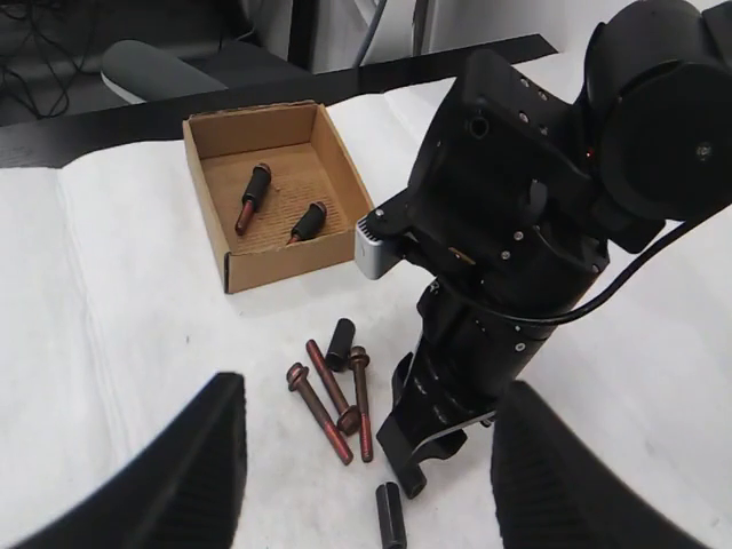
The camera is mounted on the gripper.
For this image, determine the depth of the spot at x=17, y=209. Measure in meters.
0.460 m

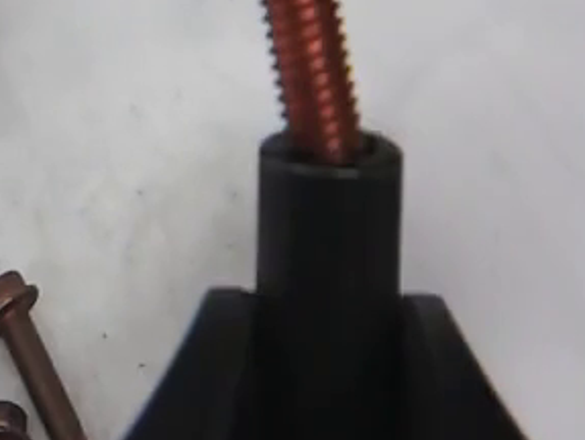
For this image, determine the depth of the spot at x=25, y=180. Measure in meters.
0.318 m

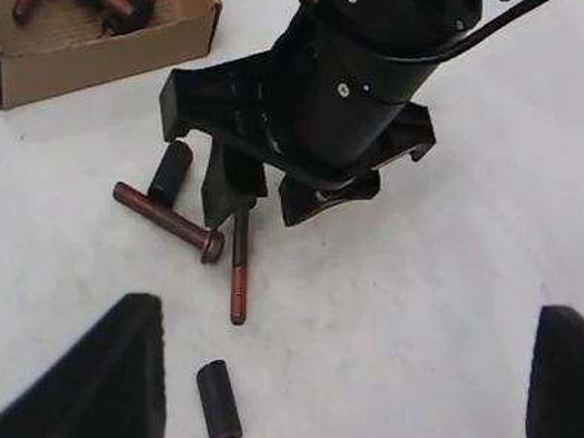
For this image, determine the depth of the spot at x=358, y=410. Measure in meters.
0.383 m

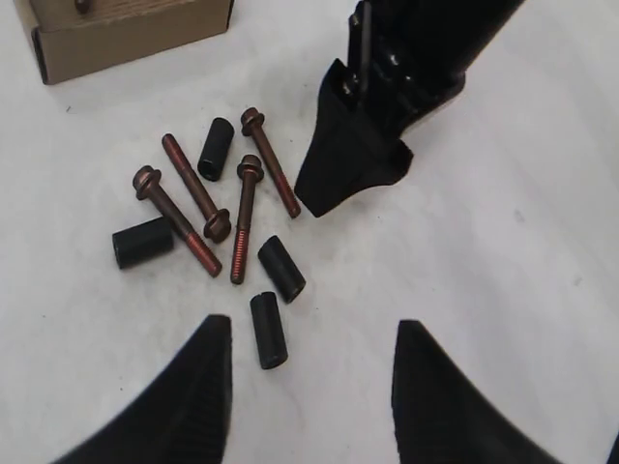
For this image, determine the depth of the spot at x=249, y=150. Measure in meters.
0.323 m

